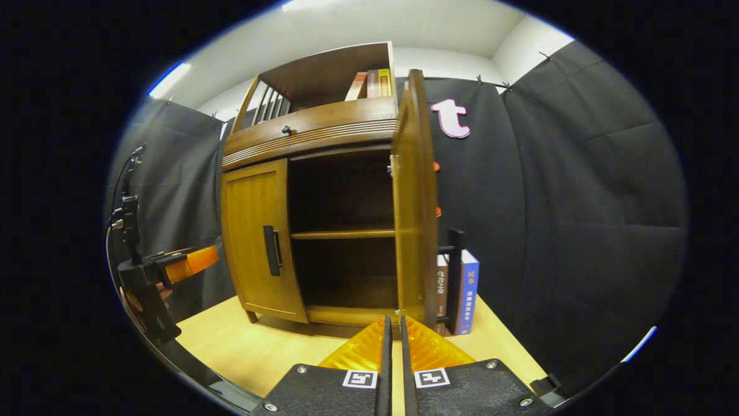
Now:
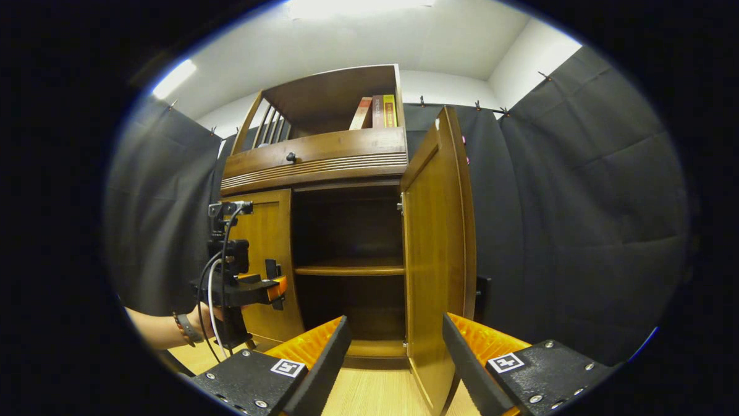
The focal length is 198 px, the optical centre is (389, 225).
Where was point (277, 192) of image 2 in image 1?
[274, 162]
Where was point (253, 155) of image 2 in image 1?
[251, 132]
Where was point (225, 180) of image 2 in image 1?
[225, 157]
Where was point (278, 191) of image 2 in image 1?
[275, 161]
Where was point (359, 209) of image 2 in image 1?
[357, 178]
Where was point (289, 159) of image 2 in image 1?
[284, 131]
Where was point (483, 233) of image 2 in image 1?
[484, 204]
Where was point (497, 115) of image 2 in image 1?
[499, 90]
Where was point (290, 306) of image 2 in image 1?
[287, 271]
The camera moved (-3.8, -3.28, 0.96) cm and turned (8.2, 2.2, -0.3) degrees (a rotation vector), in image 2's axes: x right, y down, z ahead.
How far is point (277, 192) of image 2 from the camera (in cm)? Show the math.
Match in image 1: (274, 162)
Lens distortion: too large to triangulate
Estimated depth ≈ 45.5 cm
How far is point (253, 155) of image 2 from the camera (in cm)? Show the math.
Match in image 1: (251, 132)
Lens distortion: too large to triangulate
Estimated depth ≈ 46.9 cm
